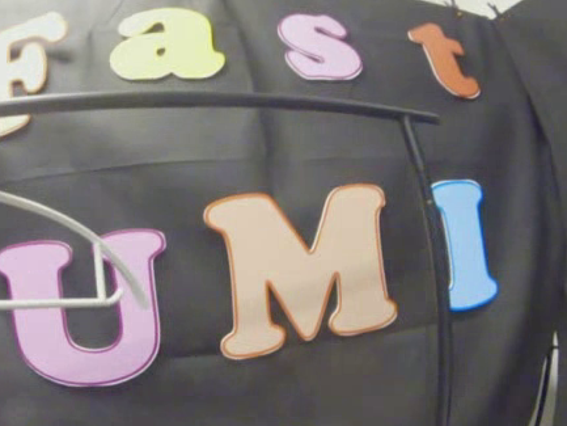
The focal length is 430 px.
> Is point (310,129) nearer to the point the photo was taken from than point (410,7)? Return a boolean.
True
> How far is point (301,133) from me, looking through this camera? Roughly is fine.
Around 0.82 metres.
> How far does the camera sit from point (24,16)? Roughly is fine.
Around 0.77 metres.
